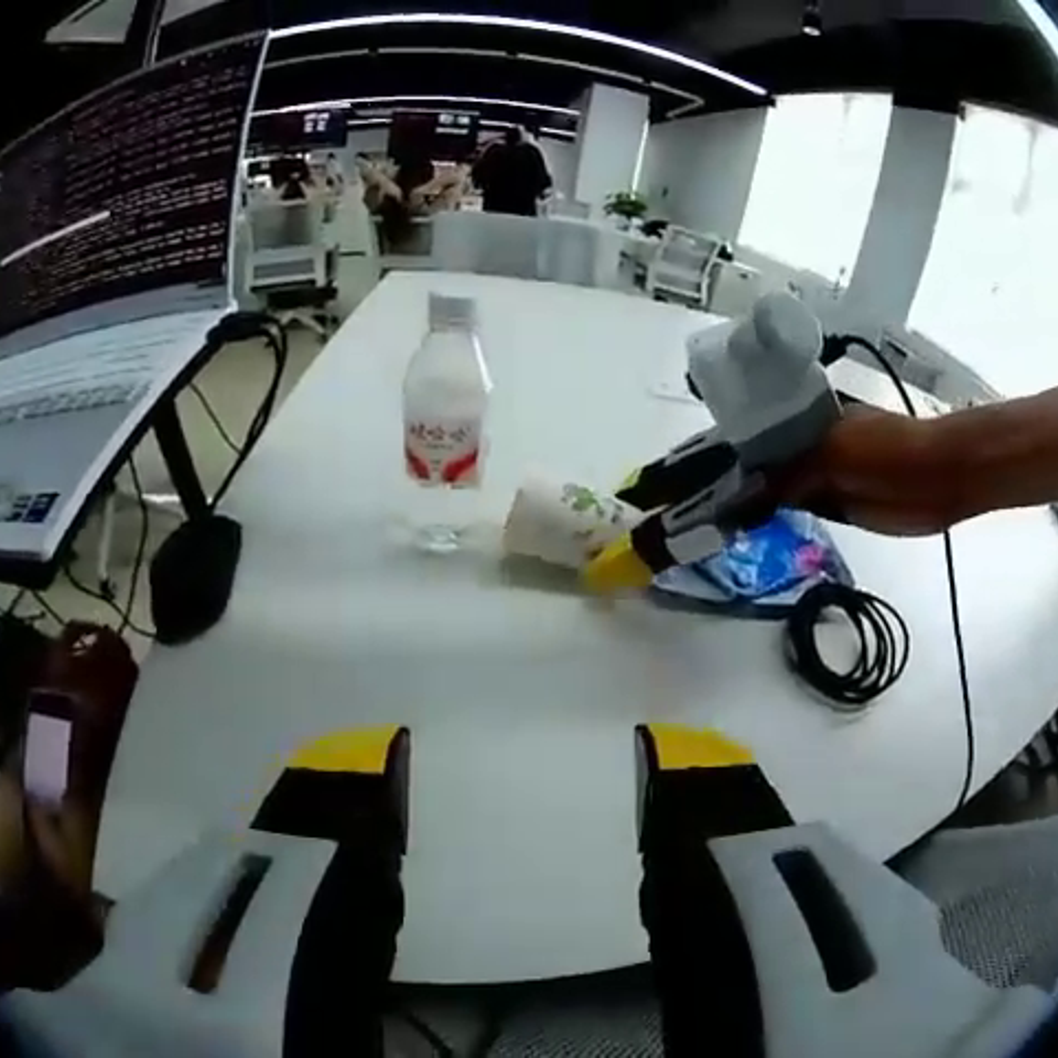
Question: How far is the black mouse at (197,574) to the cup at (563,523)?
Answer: 24.4 cm

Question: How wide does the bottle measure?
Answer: 4.5 cm

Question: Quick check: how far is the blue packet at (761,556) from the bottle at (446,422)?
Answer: 26.4 cm

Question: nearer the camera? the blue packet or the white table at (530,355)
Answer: the blue packet

